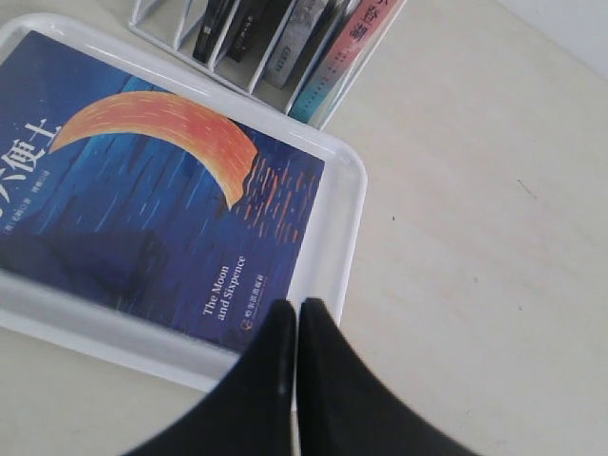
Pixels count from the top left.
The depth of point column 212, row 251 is 11 inches.
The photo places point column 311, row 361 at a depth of 4 inches.
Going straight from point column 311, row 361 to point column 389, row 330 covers 9 inches.
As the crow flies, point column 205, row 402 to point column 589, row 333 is 15 inches.
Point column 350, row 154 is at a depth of 14 inches.
